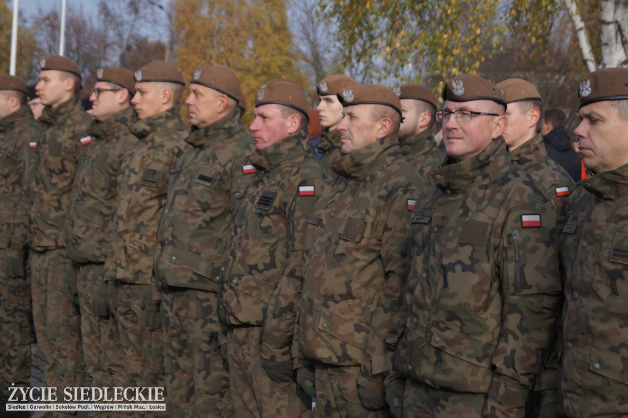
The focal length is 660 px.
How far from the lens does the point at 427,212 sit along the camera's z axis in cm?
299

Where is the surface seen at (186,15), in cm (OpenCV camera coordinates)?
(-724, -1098, 3747)

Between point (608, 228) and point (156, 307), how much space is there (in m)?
3.38

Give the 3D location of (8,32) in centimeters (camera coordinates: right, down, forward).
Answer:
(-1692, -977, 3647)

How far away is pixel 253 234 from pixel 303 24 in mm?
39120

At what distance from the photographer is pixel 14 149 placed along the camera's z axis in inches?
278

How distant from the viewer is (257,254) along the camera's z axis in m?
3.91

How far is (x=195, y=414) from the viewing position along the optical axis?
4.53m

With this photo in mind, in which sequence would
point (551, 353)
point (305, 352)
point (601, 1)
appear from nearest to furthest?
point (551, 353) < point (305, 352) < point (601, 1)

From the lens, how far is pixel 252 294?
3891 millimetres

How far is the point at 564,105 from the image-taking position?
2858cm

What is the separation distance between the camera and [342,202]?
346 cm

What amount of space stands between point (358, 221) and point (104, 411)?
124 inches

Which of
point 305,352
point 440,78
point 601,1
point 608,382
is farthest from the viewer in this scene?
point 440,78

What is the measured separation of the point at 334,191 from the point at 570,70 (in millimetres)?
24346

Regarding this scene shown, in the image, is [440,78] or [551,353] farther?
[440,78]

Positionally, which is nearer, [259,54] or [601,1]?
[601,1]

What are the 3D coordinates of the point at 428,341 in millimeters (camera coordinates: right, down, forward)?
(475, 550, 2738)

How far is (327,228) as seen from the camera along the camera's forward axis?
345 centimetres

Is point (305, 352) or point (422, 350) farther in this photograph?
point (305, 352)

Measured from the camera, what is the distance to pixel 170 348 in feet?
15.0

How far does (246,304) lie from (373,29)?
9.39m

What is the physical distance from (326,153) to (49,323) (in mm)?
2934
